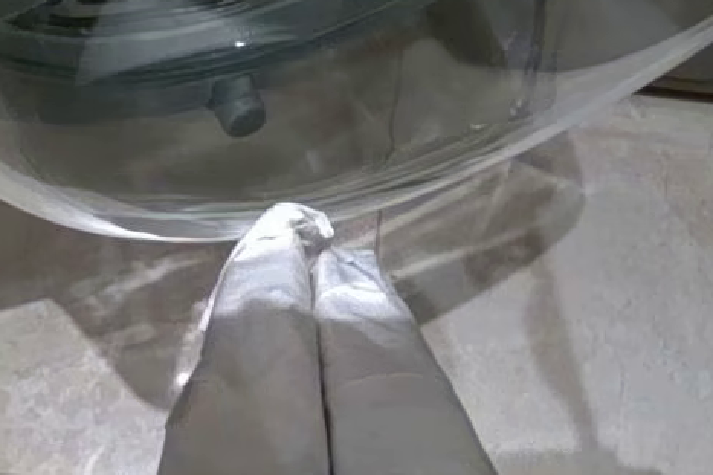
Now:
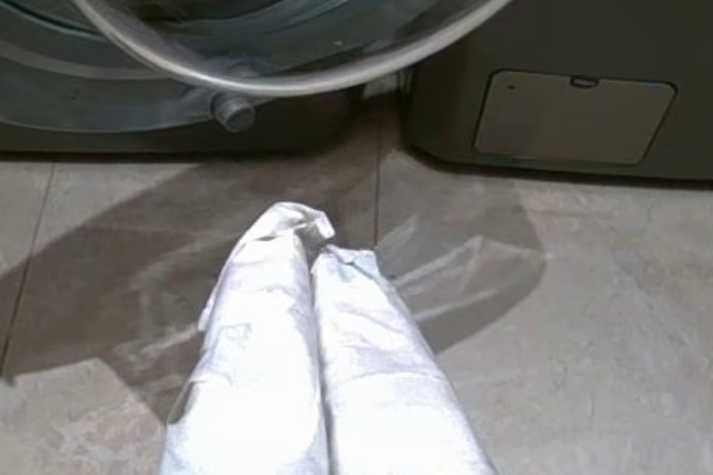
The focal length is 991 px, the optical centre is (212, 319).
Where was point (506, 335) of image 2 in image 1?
[530, 289]
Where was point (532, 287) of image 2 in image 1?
[566, 229]
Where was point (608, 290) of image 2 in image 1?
[653, 237]
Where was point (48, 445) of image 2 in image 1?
out of view
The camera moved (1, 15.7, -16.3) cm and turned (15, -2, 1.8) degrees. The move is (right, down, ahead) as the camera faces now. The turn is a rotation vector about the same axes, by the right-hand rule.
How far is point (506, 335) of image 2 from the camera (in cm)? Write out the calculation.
In image 1: (530, 289)
Lens distortion: small
Corrected for the turn = (530, 289) rotated by (-15, 2, -1.8) degrees = (581, 543)
Parallax in y = 543 - 335 = 208 px
Pixels from centre = 543 - 319 = 224 px
Depth = (focal length * move down - pixels from centre * move ahead) / parallax = (991 * 15.7 - 224 * (-16.3)) / 208 = (15558.7 - (-3651.2)) / 208 = 19209.9 / 208 = 92.4 cm
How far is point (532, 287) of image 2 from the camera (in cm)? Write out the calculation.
In image 1: (566, 229)
Lens distortion: small
Corrected for the turn = (566, 229) rotated by (-15, 2, -1.8) degrees = (610, 479)
Parallax in y = 479 - 287 = 192 px
Pixels from centre = 479 - 319 = 160 px
Depth = (focal length * move down - pixels from centre * move ahead) / parallax = (991 * 15.7 - 160 * (-16.3)) / 192 = (15558.7 - (-2608)) / 192 = 18166.7 / 192 = 94.6 cm
